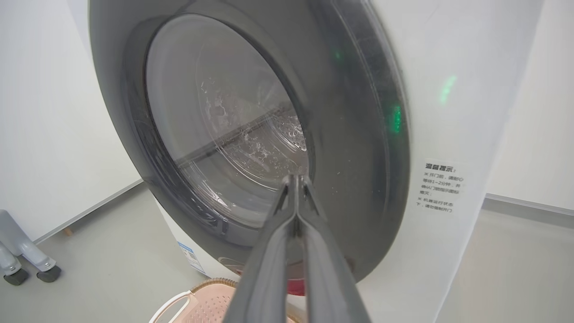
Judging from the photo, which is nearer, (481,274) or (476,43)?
(476,43)

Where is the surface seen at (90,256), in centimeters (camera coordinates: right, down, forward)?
(-70.8, 29.4, 76.9)

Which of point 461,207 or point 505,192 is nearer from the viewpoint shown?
point 461,207

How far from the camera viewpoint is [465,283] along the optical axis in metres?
0.512

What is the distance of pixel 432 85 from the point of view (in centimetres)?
15.5

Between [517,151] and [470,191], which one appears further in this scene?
[517,151]

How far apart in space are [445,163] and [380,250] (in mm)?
93

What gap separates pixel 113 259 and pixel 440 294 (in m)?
0.936

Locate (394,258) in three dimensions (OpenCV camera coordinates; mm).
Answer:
(126, 96, 252)

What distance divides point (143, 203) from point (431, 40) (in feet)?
3.947

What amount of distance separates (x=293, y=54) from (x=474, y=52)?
11.7 centimetres

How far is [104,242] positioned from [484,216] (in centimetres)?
134.8

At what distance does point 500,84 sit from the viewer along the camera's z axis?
0.135m

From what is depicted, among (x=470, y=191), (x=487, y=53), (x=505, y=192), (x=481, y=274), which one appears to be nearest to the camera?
(x=487, y=53)

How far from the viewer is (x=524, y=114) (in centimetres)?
53.3

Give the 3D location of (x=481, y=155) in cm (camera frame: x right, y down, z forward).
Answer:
(14.7, -1.5, 15.9)

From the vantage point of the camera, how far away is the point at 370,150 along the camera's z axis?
0.516 feet

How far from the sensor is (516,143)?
0.572 meters

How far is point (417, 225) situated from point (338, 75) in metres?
0.168

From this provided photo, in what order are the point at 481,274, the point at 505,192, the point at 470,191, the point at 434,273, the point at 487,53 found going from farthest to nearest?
the point at 505,192
the point at 481,274
the point at 434,273
the point at 470,191
the point at 487,53

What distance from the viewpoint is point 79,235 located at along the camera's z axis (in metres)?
0.888

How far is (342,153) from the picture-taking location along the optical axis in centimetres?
16.9

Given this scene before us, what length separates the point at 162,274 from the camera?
0.661 m
